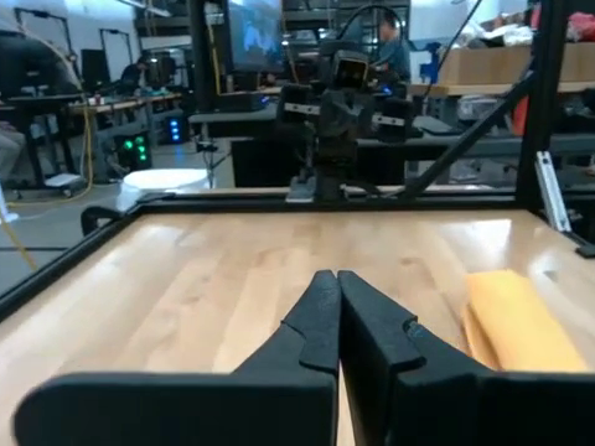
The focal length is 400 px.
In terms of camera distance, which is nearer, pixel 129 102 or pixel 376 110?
pixel 376 110

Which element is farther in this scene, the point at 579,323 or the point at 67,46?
the point at 67,46

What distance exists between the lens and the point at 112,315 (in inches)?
18.90

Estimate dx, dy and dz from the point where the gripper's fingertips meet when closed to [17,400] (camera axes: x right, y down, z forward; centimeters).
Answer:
(-26.0, 13.8, 24.5)

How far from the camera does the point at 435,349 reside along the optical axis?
0.209 feet

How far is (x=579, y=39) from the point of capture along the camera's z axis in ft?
7.292

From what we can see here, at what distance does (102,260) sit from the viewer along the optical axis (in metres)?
0.634

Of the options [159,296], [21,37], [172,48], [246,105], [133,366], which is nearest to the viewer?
[133,366]

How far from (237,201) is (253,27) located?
0.763 metres

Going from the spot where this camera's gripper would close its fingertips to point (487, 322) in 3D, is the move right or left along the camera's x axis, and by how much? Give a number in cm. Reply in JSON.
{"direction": "right", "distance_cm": 16.7}

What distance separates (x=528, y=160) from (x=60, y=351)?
2.629 feet

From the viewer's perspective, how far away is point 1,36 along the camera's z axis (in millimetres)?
3567

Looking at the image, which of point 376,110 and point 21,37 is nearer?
point 376,110

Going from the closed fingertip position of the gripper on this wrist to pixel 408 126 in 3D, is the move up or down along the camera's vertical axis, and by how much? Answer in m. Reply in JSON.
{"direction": "up", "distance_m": 0.161}

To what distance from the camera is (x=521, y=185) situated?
768 mm

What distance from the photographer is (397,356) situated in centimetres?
6.2

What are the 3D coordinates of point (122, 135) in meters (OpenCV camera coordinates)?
(-1.809, -0.902, 4.161)

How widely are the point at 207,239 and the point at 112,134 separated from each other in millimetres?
3942

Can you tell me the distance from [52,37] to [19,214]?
1808 millimetres

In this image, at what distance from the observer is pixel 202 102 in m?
1.216

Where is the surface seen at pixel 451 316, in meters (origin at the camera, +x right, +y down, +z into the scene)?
(0.174, 0.105, 0.447)

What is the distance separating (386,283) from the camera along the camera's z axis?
52.6 centimetres

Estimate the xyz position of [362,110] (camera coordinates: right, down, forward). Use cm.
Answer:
(9.0, -15.5, 55.5)

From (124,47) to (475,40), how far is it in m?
3.876

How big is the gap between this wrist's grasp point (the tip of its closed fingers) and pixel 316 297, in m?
0.023

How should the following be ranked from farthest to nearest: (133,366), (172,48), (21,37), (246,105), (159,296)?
(172,48) → (21,37) → (246,105) → (159,296) → (133,366)

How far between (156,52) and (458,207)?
4.566 meters
